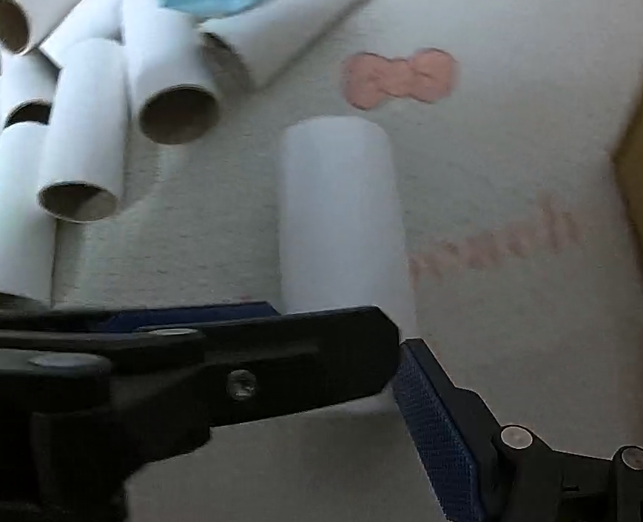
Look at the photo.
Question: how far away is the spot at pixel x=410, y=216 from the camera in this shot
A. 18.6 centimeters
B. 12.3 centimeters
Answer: A

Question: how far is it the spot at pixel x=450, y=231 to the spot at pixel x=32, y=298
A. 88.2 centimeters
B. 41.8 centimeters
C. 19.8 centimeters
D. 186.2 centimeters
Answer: C

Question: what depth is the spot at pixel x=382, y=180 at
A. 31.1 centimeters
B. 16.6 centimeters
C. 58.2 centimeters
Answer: B

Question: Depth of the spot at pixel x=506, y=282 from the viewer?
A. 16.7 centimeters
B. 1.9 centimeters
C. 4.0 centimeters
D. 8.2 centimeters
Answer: A

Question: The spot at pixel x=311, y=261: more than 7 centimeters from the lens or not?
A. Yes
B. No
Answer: A

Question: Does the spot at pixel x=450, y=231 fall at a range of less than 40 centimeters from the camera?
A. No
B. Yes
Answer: B

